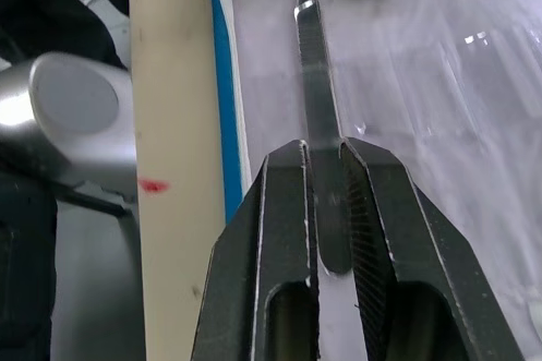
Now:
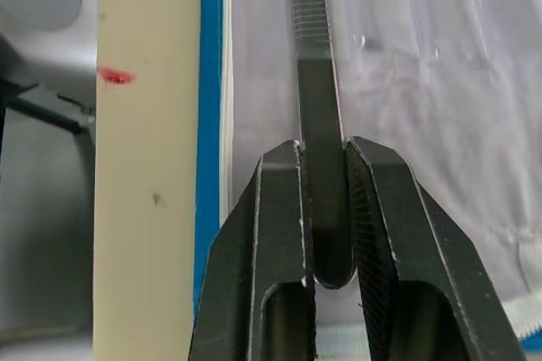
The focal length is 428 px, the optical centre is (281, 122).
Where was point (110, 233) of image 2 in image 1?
[159, 327]
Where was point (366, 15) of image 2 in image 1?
[362, 107]
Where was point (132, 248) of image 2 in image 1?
[178, 338]
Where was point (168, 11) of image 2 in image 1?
[193, 123]
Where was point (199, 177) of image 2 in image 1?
hidden
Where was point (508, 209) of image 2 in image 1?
[513, 272]
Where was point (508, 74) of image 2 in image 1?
[496, 144]
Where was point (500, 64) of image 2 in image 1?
[487, 136]
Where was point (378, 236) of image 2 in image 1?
on the gripper
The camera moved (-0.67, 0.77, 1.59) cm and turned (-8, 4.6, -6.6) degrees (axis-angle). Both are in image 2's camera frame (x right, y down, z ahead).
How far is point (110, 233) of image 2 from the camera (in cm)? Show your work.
Match in image 1: (159, 327)
Lens distortion: small
Corrected for the turn = (159, 327) rotated by (8, -4.6, 6.6) degrees = (109, 246)
Shift in y = 246 - 233 = 13 px
Pixels from centre = 246 - 122 = 124 px
Depth = (focal length * move down - pixels from centre * move ahead) / shift = (428 * 0.77 - 124 * 1.59) / 13 = (329.56 - 197.16) / 13 = 132.4 / 13 = 10.2 cm
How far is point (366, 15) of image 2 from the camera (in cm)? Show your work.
Match in image 1: (362, 107)
Lens distortion: small
Corrected for the turn = (362, 107) rotated by (8, -4.6, 6.6) degrees = (332, 55)
Shift in y = 55 - 15 = 40 px
Pixels from centre = 55 - 122 = -67 px
Depth = (focal length * move down - pixels from centre * move ahead) / shift = (428 * 0.77 - (-67) * 1.59) / 40 = (329.56 - (-106.53)) / 40 = 436.09 / 40 = 10.9 cm
